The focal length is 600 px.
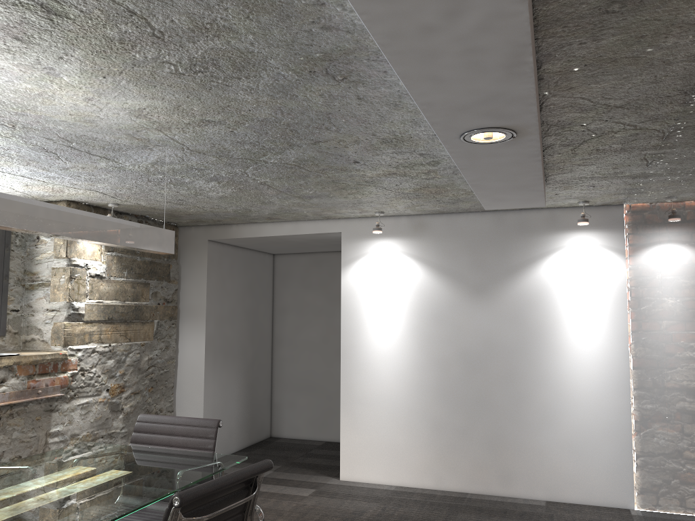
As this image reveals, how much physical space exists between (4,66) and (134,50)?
49 cm

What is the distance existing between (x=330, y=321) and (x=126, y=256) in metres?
2.38

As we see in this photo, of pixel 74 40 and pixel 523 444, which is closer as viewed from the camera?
pixel 74 40

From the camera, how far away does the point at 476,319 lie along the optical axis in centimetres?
465

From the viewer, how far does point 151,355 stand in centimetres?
511

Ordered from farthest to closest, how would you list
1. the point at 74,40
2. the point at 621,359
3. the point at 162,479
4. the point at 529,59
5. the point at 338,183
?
1. the point at 621,359
2. the point at 338,183
3. the point at 162,479
4. the point at 74,40
5. the point at 529,59

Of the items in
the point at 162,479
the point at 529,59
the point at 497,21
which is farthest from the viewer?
the point at 162,479

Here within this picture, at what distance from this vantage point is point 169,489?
2.17m

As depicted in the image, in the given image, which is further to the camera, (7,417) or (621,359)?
(621,359)

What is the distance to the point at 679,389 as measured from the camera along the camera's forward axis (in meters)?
2.55

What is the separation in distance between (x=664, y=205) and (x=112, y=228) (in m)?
2.47

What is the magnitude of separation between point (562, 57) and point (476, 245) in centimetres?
287

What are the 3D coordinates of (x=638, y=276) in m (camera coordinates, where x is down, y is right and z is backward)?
(0.10, 1.80, -3.72)

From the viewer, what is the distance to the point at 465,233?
4.73 metres

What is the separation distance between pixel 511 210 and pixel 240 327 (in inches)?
115

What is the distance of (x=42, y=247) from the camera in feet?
14.2

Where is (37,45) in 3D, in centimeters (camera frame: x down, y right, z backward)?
(-65, -94, -182)

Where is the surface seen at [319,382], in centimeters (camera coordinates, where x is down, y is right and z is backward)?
(131, -30, -646)

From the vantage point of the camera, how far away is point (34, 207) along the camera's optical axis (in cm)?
213

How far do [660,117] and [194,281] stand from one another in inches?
162

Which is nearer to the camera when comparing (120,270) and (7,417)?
(7,417)

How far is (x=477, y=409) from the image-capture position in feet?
15.0

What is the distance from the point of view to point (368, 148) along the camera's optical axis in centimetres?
295
